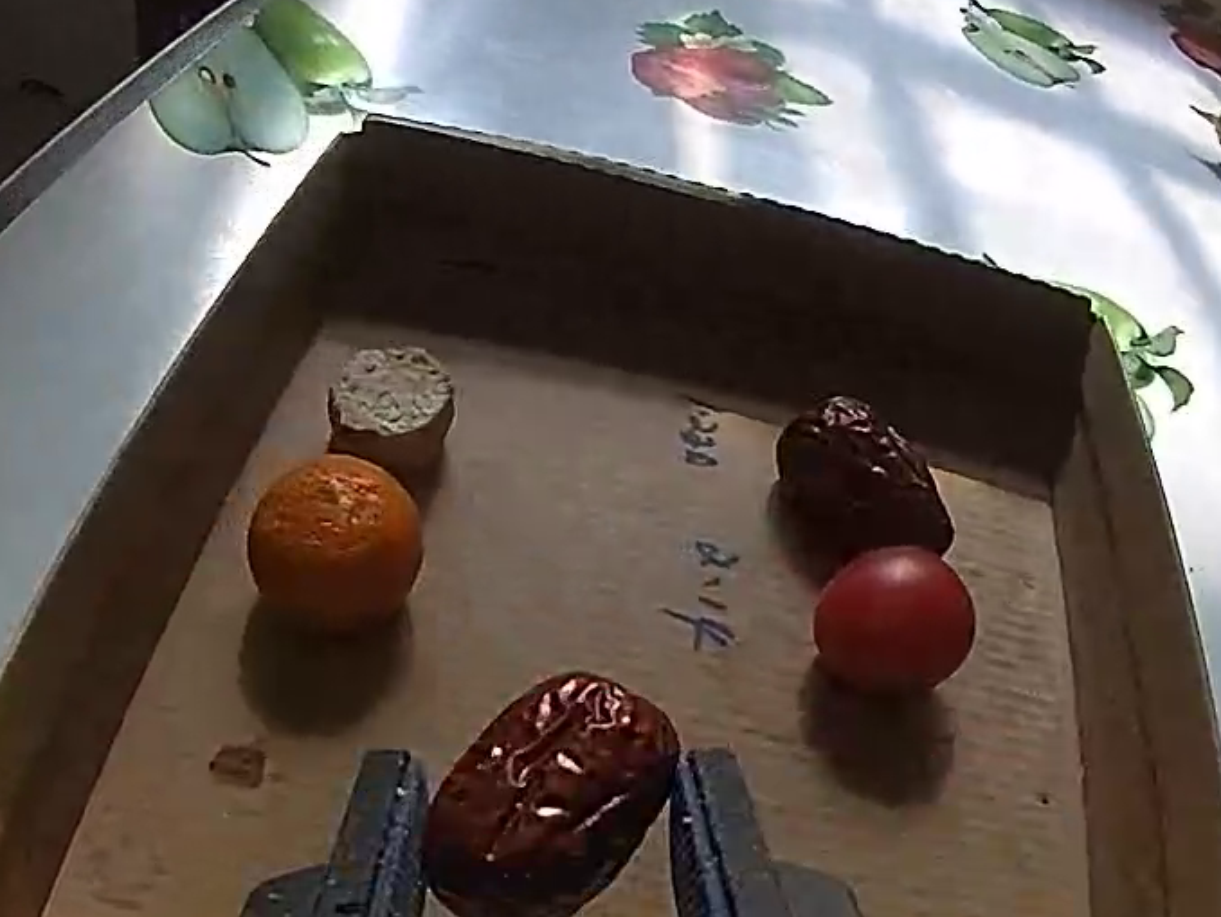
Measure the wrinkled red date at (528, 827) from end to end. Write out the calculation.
Physical size ≈ 3.1 cm
Opposite edges: (456, 912), (640, 697)
Size in pixels = sqrt((640 - 456)^2 + (912 - 697)^2) = 283 px
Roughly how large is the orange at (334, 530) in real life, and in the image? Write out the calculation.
Physical size ≈ 3.3 cm
Opposite edges: (334, 454), (334, 631)
Size in pixels = 631 - 454 = 177 px
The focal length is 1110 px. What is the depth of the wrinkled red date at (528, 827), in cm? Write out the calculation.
Distance = focal length * physical size / size in pixels = 1110 * 3.1 / 283 = 12.2 cm
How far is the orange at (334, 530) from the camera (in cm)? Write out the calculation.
Distance = focal length * physical size / size in pixels = 1110 * 3.3 / 177 = 20.7 cm
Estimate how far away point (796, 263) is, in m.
0.273
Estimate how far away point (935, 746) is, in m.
0.212
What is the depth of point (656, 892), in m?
0.185
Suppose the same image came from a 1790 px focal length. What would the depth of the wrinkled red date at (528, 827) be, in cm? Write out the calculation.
Distance = focal length * physical size / size in pixels = 1790 * 3.1 / 283 = 19.6 cm
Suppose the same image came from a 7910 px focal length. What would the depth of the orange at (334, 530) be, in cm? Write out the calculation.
Distance = focal length * physical size / size in pixels = 7910 * 3.3 / 177 = 147.5 cm
